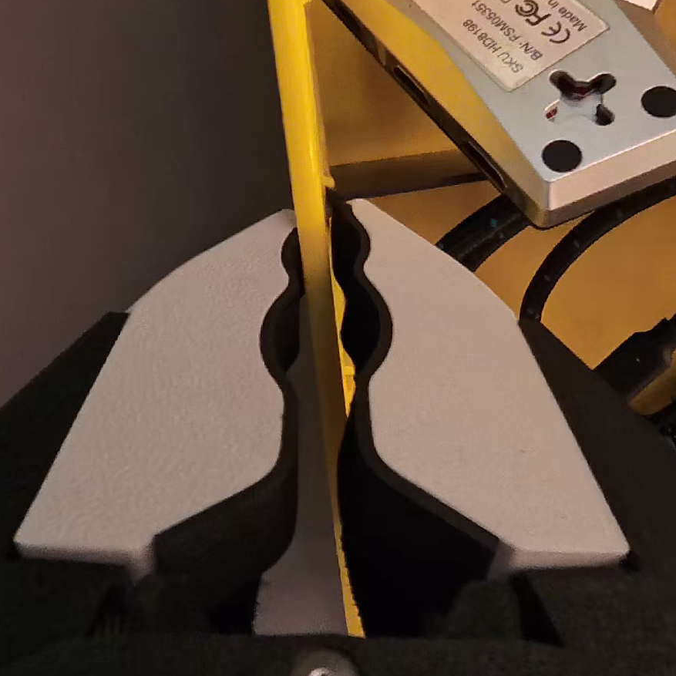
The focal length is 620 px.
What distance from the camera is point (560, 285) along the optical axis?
0.229 meters

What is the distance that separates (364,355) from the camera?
0.104 metres

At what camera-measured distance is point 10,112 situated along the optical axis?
0.191 m

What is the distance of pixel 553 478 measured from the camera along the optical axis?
0.074 m

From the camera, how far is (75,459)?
7.4 centimetres

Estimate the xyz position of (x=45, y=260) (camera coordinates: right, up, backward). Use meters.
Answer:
(-0.100, 0.029, -0.210)

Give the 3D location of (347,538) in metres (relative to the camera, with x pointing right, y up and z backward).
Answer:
(0.001, -0.025, -0.086)

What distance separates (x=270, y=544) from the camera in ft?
0.254

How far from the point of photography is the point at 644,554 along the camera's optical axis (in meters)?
0.068

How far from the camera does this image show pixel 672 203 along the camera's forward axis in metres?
0.220

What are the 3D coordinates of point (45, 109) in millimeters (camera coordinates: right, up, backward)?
(-96, 76, -192)

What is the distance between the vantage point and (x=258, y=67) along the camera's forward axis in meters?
0.194
